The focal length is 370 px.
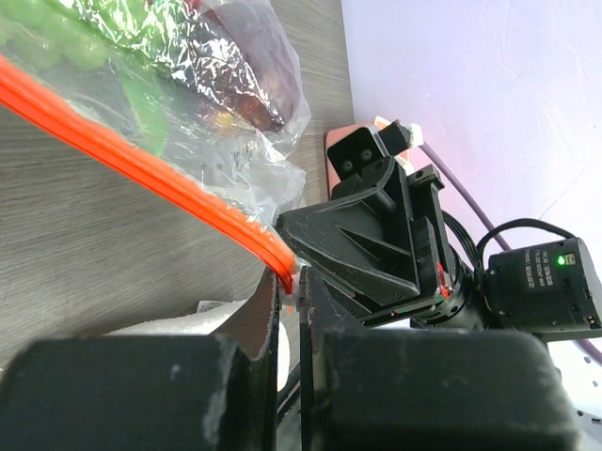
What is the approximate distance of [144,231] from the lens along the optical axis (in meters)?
0.272

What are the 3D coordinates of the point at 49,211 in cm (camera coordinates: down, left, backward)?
(-0.9, 14.8, -21.4)

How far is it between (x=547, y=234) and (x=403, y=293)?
1.961ft

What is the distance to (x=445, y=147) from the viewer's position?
0.695 m

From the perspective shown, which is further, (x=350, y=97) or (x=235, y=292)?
(x=350, y=97)

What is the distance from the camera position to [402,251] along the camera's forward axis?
19.6 cm

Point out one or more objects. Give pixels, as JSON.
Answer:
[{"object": "orange-red zipper strip", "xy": [141, 164]}]

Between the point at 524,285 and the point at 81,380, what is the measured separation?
0.254 metres

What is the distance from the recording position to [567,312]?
217mm

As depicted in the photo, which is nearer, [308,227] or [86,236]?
[308,227]

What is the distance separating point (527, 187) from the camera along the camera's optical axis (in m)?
0.646

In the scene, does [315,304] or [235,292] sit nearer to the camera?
[315,304]

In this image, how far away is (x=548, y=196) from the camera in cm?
63.3

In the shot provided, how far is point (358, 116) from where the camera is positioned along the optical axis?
75.4 centimetres

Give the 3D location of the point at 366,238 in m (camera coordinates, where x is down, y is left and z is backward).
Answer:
(0.005, -0.033, -0.187)

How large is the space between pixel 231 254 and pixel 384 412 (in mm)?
342

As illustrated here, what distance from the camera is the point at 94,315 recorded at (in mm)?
235

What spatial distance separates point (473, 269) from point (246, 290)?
0.220 metres
